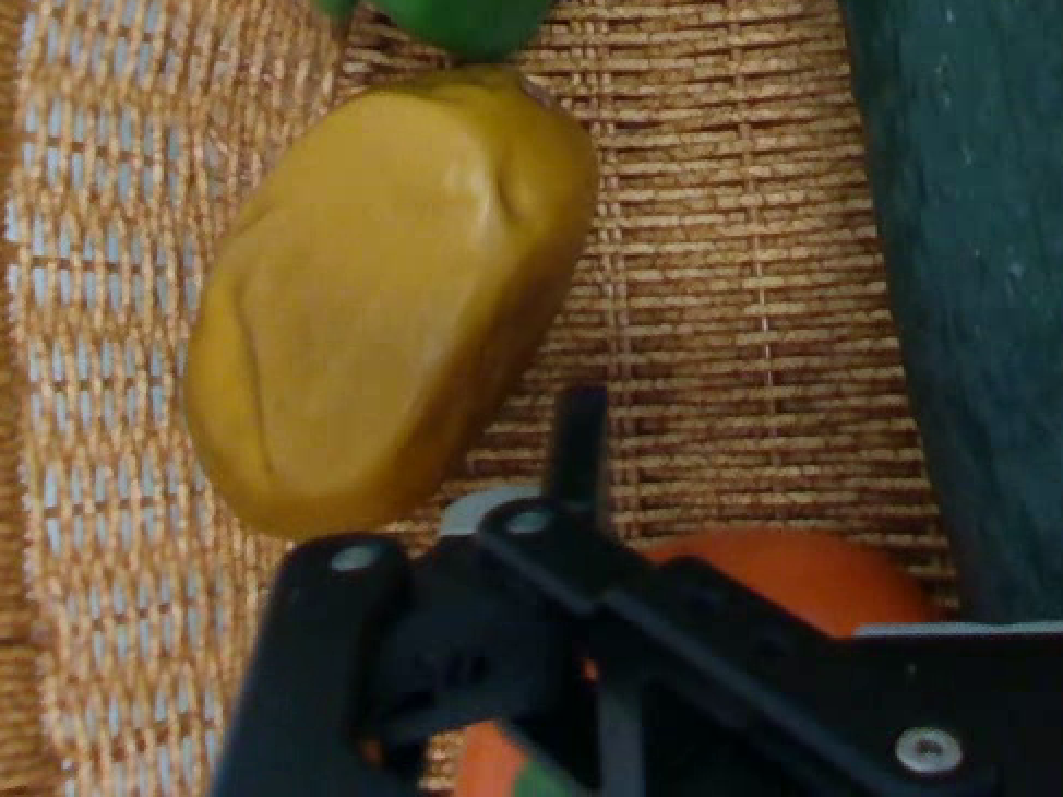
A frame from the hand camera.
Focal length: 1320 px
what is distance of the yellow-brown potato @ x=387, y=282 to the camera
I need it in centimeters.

Maybe 21 centimeters.

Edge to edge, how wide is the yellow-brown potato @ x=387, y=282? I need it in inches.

It's about 2 inches across.

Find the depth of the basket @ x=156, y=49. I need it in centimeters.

25 centimeters, roughly.

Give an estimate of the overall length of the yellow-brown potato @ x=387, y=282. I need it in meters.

It measures roughly 0.09 meters.

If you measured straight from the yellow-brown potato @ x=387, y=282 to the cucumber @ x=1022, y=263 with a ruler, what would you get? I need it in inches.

I'd say 4 inches.

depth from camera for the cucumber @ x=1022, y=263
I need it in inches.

About 7 inches.

